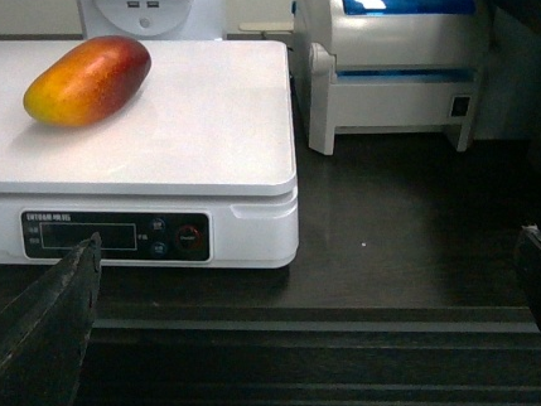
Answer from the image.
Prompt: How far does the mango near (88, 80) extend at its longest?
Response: 4.2 in

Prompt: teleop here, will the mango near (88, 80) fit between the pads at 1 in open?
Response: Nope

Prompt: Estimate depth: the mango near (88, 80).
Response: 15.2 in

